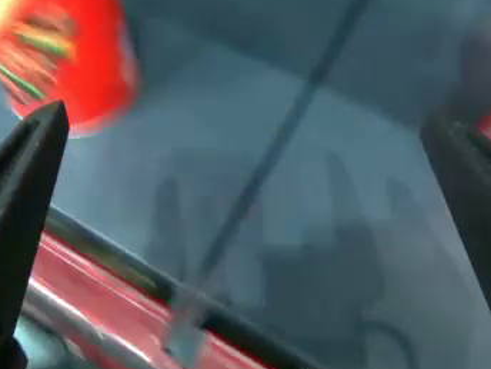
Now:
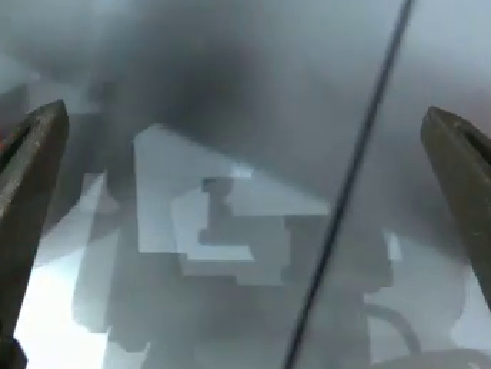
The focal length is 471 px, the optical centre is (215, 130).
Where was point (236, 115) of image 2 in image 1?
[244, 33]
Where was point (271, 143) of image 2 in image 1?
[268, 53]
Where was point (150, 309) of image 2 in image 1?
[172, 143]
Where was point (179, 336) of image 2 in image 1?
[190, 160]
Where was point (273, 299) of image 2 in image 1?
[258, 145]
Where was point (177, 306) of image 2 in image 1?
[191, 143]
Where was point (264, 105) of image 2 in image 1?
[266, 28]
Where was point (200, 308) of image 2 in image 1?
[206, 145]
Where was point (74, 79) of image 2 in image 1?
[132, 5]
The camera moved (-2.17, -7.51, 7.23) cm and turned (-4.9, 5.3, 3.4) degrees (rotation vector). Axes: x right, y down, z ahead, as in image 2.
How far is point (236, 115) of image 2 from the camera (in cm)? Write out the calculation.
In image 1: (244, 33)
Lens distortion: small
Without the rotation = (244, 33) rotated by (4.9, -5.3, -3.4) degrees = (193, -10)
Disparity in y = -10 - 115 = -125 px
Pixels from centre = -10 - 130 = -140 px
Depth = (focal length * move down - pixels from centre * move ahead) / disparity = (471 * (-7.51) - (-140) * 7.23) / (-125) = (-3537.21 - (-1012.2)) / (-125) = -2525.01 / (-125) = 20.2 cm
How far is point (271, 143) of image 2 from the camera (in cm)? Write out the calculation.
In image 1: (268, 53)
Lens distortion: small
Without the rotation = (268, 53) rotated by (4.9, -5.3, -3.4) degrees = (219, 10)
Disparity in y = 10 - 143 = -133 px
Pixels from centre = 10 - 130 = -120 px
Depth = (focal length * move down - pixels from centre * move ahead) / disparity = (471 * (-7.51) - (-120) * 7.23) / (-133) = (-3537.21 - (-867.6)) / (-133) = -2669.61 / (-133) = 20.1 cm
